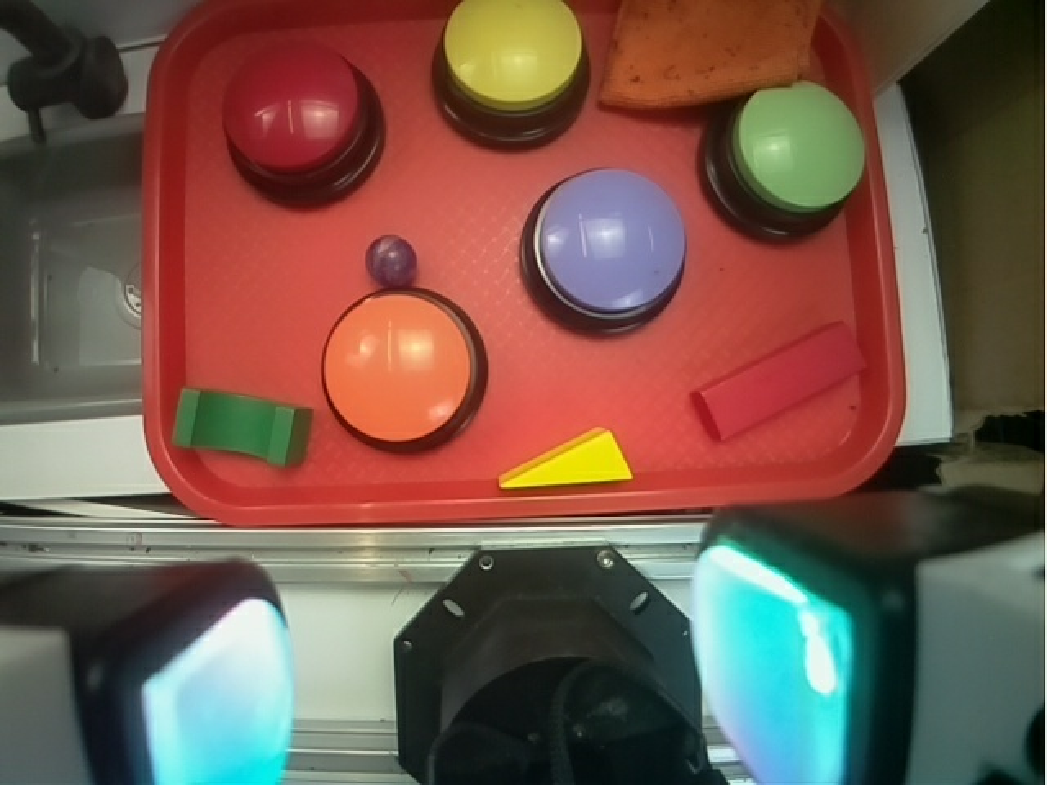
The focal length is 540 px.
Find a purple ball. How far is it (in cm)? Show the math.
Location: (388, 255)
Endpoints: (391, 236), (391, 287)
Apparent size = 287 - 236 = 51 px
Actual size ≈ 2.5 cm
Depth = focal length · actual size / apparent size = 540 · 2.5 / 51 = 26.5 cm
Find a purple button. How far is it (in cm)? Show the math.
Location: (609, 246)
Endpoints: (608, 169), (608, 324)
Apparent size = 324 - 169 = 155 px
Actual size ≈ 7.6 cm
Depth = focal length · actual size / apparent size = 540 · 7.6 / 155 = 26.5 cm
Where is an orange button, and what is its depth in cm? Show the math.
Location: (403, 368)
Endpoints: (323, 369), (485, 369)
Apparent size = 485 - 323 = 162 px
Actual size ≈ 7.8 cm
Depth = focal length · actual size / apparent size = 540 · 7.8 / 162 = 26.0 cm
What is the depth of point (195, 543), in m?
0.281
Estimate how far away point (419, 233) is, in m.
0.290
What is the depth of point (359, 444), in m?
0.284
